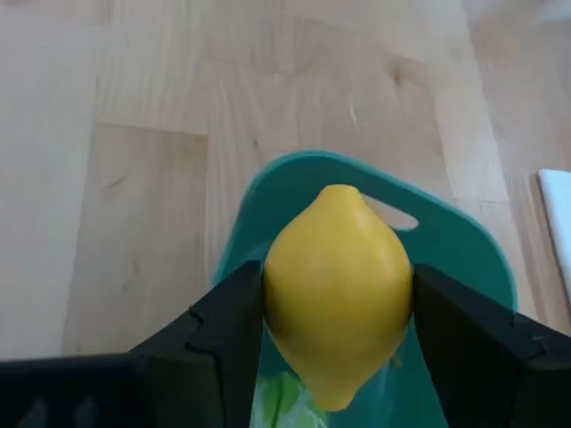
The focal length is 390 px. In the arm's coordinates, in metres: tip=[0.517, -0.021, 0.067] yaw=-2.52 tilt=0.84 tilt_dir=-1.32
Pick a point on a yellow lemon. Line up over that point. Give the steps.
Yellow lemon: at (337, 285)
Where the gripper would land: (347, 285)
Gap right in the image: about -0.009 m
Gap up in the image: about -0.004 m
Image right, in the arm's axes = (cos(yaw), sin(yaw)) = (cos(-2.52), sin(-2.52)) = (-0.813, -0.582)
Image up, in the arm's axes = (-sin(yaw), cos(yaw)) = (0.582, -0.813)
Move = gap right * image right + gap up * image up = -0.009 * (-0.813, -0.582) + (-0.004) * (0.582, -0.813) = (0.005, 0.008) m
Target = tip + move = (0.517, -0.021) + (0.005, 0.008) = (0.522, -0.013) m
Distance to move = sqrt(0.005^2 + 0.008^2) = 0.009 m
Lined up before the move (within 0.02 m)? 0.009 < 0.02, so yes
